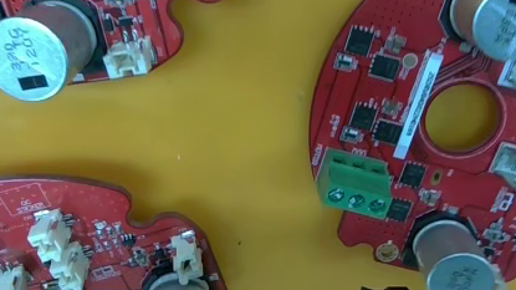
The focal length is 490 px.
> To slide the green terminal block at pixel (345, 181) to the nearest side edge of the photo, which way should it move, left or right?
right
> In the camera image, which one lacks the other on its left side: the green terminal block at pixel (345, 181) or the silver cylinder at pixel (34, 54)?
the silver cylinder
> If the robot turns its camera a little to the left, does the silver cylinder at pixel (34, 54) move toward the middle of the view?
yes
